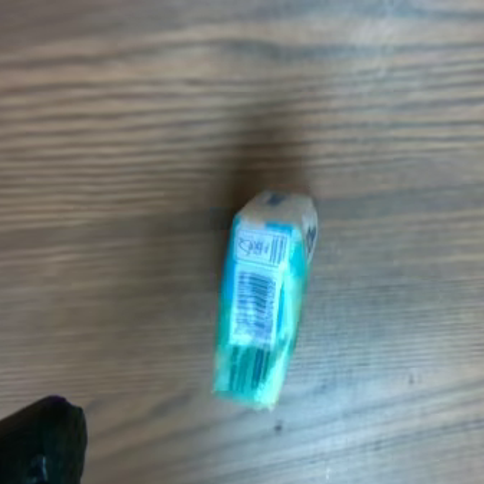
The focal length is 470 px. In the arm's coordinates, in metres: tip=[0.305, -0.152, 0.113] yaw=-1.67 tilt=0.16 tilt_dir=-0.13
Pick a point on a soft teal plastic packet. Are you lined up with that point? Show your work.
Soft teal plastic packet: at (275, 227)
Going straight down, the gripper lands at: (299, 297)
Offset right in the image ≈ -0.009 m
Offset up in the image ≈ 0.025 m
Image right, in the arm's axes = (cos(yaw), sin(yaw)) = (cos(-1.67), sin(-1.67)) = (-0.099, -0.995)
Image up, in the arm's axes = (-sin(yaw), cos(yaw)) = (0.995, -0.099)
Move = offset right * image right + offset up * image up = -0.009 * (-0.099, -0.995) + 0.025 * (0.995, -0.099) = (0.026, 0.006) m
Target = tip + move = (0.305, -0.152) + (0.026, 0.006) = (0.331, -0.146) m
Distance to move = sqrt(0.026^2 + 0.006^2) = 0.027 m
Lined up (within 0.02 m)? 0.027 >= 0.02, so no
